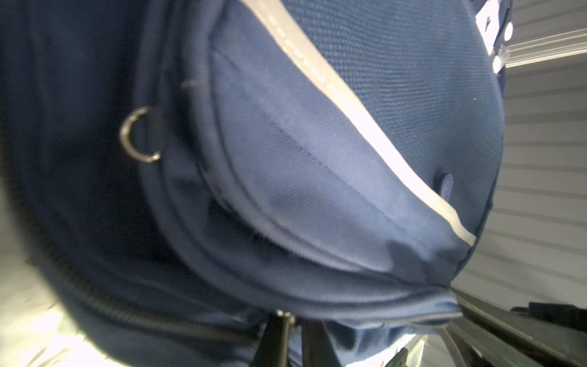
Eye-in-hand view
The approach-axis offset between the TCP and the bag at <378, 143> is 1.8 cm.
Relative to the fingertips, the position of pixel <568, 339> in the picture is lower.
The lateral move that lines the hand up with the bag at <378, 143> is 3.5 cm right.
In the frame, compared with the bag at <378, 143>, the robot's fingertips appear lower.
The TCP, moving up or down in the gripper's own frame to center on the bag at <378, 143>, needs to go 6.4 cm up.
